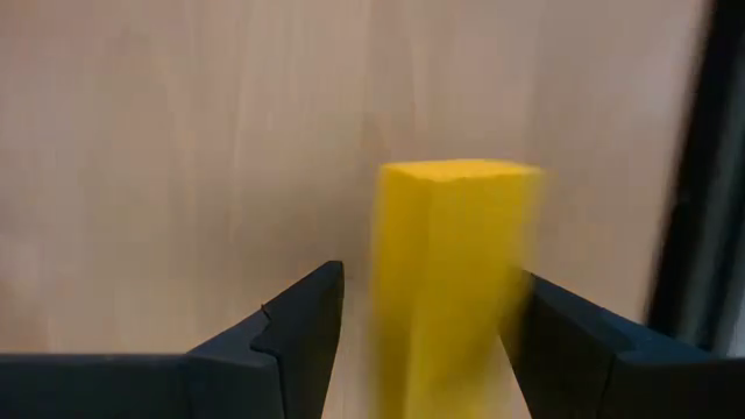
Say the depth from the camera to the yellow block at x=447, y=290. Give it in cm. 8.0 cm.
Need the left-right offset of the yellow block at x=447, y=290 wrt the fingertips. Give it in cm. Right 0.5 cm.
